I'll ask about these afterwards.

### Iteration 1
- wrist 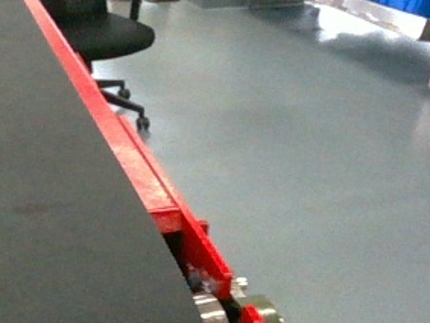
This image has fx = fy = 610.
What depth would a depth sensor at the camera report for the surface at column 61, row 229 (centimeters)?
The depth is 51.2 cm.

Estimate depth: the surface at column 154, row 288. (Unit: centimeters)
Looks like 45.4 cm.


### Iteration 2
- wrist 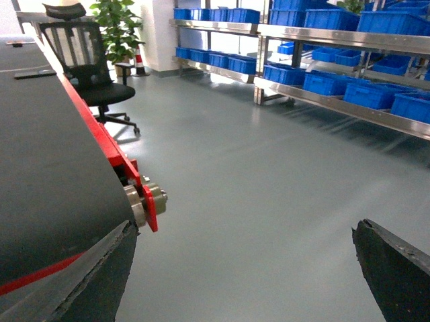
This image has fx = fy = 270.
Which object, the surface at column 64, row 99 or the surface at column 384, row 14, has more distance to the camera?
My answer is the surface at column 384, row 14.

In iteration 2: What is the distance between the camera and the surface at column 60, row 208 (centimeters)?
The camera is 44.5 cm from the surface at column 60, row 208.

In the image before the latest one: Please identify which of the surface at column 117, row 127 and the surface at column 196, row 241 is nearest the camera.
Going with the surface at column 196, row 241.

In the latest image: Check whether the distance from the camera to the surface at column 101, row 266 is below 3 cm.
No.

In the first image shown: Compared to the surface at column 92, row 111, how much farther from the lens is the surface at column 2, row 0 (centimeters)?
The gap is 49.4 cm.

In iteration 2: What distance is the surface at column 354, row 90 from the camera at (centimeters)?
230.0 cm from the camera.

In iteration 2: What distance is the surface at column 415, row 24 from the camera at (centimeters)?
Approximately 196.3 cm.

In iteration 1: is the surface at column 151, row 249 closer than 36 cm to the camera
No.

